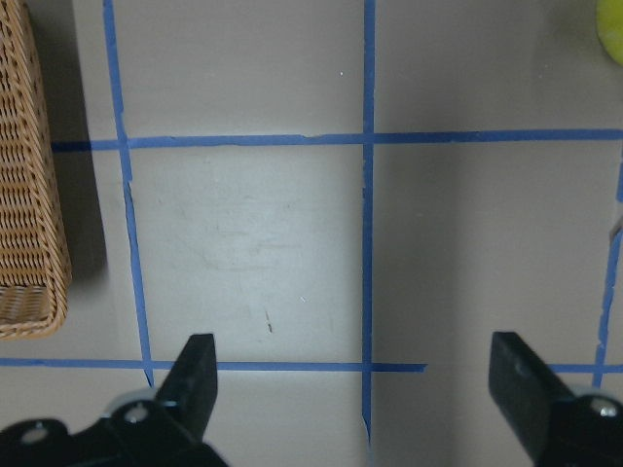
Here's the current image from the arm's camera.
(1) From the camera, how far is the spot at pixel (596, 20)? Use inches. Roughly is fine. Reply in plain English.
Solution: The spot at pixel (596, 20) is at a depth of 16in.
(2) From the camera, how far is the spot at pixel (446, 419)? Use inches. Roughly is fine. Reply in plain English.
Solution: The spot at pixel (446, 419) is at a depth of 19in.
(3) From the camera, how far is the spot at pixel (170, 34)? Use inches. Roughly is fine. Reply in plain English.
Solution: The spot at pixel (170, 34) is at a depth of 17in.
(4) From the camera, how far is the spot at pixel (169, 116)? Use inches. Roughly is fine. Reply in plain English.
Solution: The spot at pixel (169, 116) is at a depth of 17in.
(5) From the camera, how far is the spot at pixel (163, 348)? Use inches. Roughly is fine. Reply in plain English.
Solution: The spot at pixel (163, 348) is at a depth of 19in.
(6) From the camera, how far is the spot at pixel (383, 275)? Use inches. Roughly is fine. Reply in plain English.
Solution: The spot at pixel (383, 275) is at a depth of 18in.
